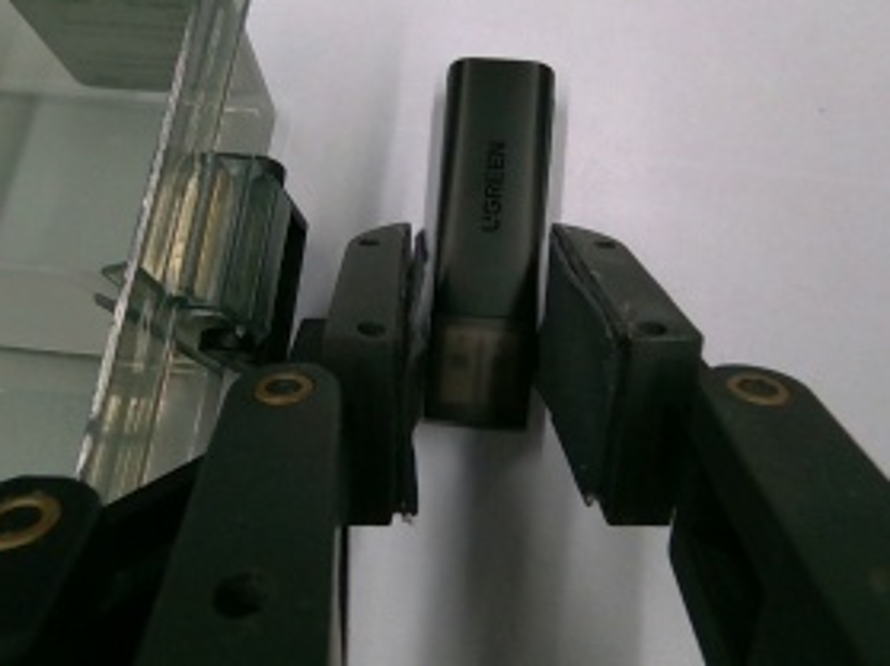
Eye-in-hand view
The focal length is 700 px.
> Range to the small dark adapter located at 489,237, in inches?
Its depth is about 4.0 in.
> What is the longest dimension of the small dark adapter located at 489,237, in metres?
0.055 m or so.
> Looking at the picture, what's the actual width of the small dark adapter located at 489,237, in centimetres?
That'd be about 1.7 cm.
